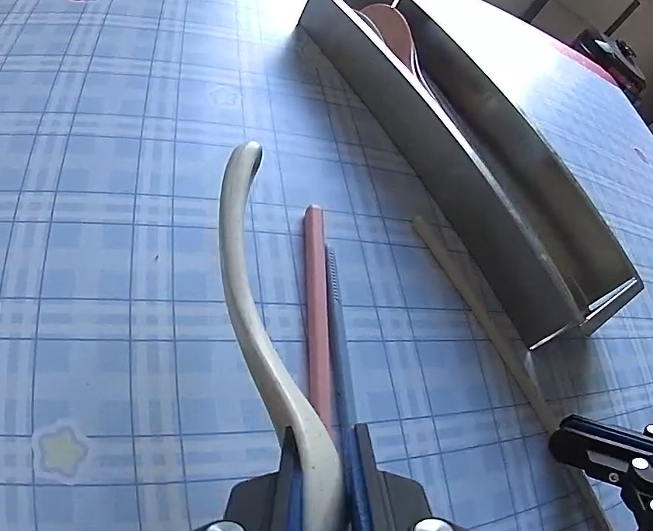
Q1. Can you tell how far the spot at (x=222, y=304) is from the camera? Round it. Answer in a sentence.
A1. It's 18 cm away.

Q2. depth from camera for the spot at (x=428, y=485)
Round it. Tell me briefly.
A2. About 17 cm.

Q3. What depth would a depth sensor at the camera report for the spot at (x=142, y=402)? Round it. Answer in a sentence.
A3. It's 15 cm away.

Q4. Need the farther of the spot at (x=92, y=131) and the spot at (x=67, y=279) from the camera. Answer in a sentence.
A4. The spot at (x=92, y=131) is the more distant one.

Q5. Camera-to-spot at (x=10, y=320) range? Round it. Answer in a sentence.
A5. I'd say 14 cm.

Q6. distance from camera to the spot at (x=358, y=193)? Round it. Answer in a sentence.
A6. The camera is 24 cm from the spot at (x=358, y=193).

